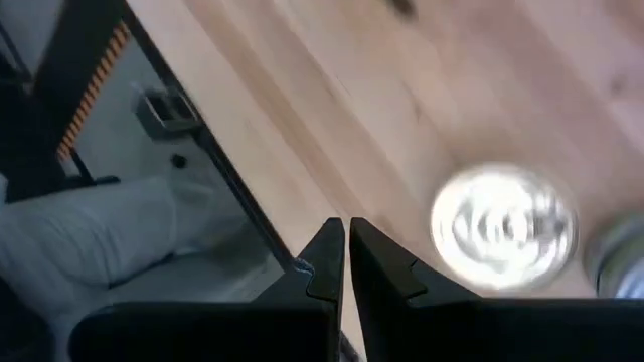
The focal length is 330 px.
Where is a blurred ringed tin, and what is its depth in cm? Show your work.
Pixel: (502, 226)
Edge pixels: (431, 226), (575, 226)
Span in pixels = 575 - 431 = 144 px
Actual span: about 9.7 cm
Distance = focal length * actual span / span in pixels = 330 * 9.7 / 144 = 22.2 cm
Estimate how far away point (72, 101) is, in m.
1.89
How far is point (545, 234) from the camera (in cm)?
23.0
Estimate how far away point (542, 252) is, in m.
0.23
